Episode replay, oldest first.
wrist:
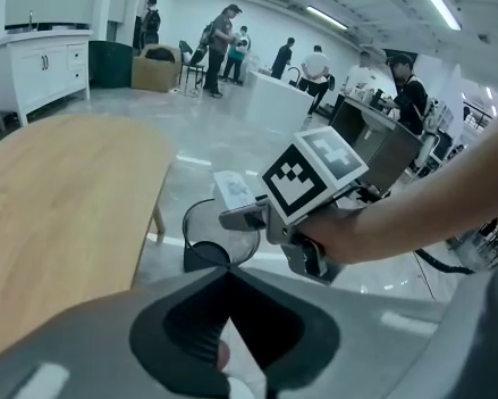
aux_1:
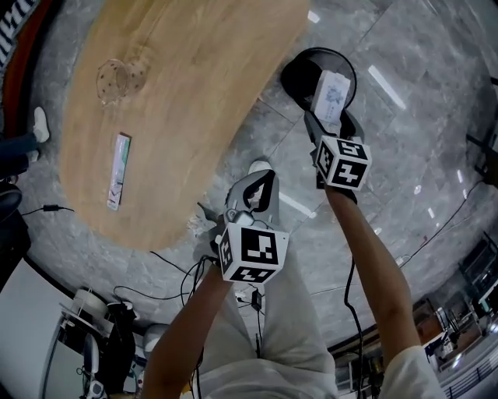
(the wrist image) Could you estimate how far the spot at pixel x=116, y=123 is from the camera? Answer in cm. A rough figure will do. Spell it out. Thirty-seven centimetres
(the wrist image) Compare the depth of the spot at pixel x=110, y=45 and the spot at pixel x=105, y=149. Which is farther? The spot at pixel x=110, y=45
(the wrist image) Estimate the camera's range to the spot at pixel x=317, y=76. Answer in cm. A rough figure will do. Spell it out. Three hundred sixteen centimetres
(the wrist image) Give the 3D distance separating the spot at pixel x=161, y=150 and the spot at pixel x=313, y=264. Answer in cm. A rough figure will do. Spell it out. Thirty-seven centimetres
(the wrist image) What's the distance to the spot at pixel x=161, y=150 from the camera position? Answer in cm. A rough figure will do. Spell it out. Thirty-five centimetres
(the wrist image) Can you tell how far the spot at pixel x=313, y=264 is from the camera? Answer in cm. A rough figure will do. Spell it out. Twenty centimetres
